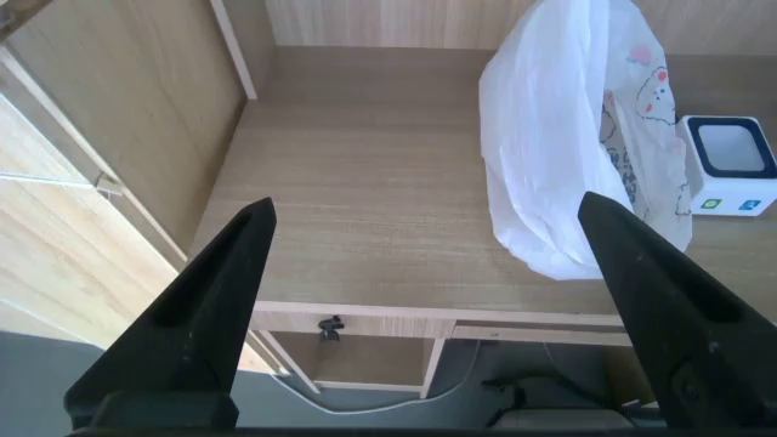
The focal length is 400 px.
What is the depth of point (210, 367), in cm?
8.6
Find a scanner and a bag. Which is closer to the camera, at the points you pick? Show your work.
Scanner: at (729, 164), depth: about 44.6 cm
Bag: at (565, 134), depth: about 35.3 cm
Comparison: 35.3 < 44.6
Closer to the camera: bag
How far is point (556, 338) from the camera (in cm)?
51.2
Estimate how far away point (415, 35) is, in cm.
63.6
